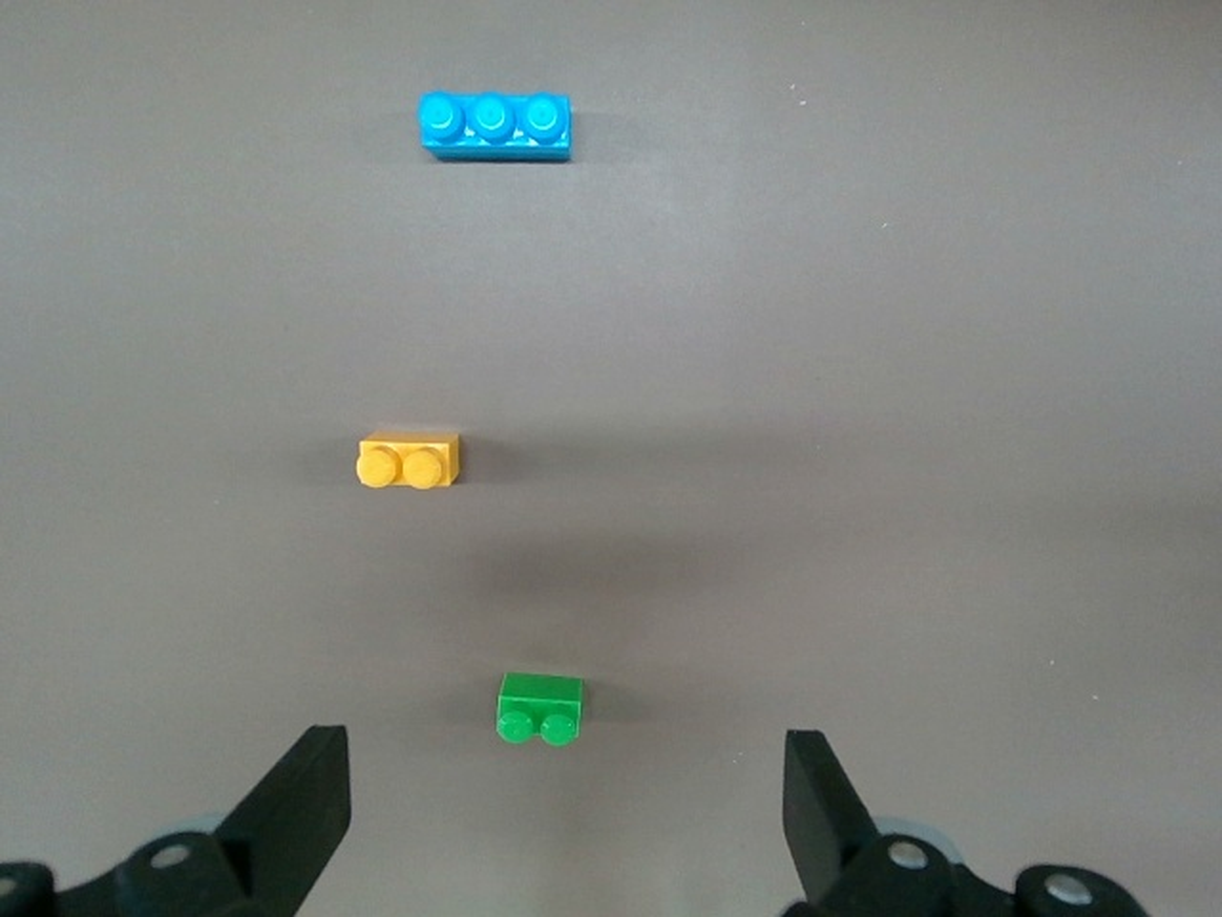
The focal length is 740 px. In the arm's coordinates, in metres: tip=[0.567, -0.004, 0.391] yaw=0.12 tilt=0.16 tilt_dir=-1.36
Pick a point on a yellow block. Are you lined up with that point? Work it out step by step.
Yellow block: pixel (396, 459)
Going straight down, the gripper lands at: (593, 417)
Error right in the picture ≈ -0.134 m
Error up in the picture ≈ -0.015 m
Picture right, in the arm's axes = (cos(yaw), sin(yaw)) = (cos(0.12), sin(0.12)) = (0.993, 0.120)
Picture up, in the arm's axes = (-sin(yaw), cos(yaw)) = (-0.120, 0.993)
Move = error right * picture right + error up * picture up = -0.134 * (0.993, 0.120) + (-0.015) * (-0.120, 0.993) = (-0.131, -0.031) m
Goal = tip + move = (0.567, -0.004) + (-0.131, -0.031) = (0.436, -0.035) m
Distance to move = sqrt((-0.131)^2 + (-0.031)^2) = 0.135 m
Lined up (within 0.02 m)? 0.135 >= 0.02, so no
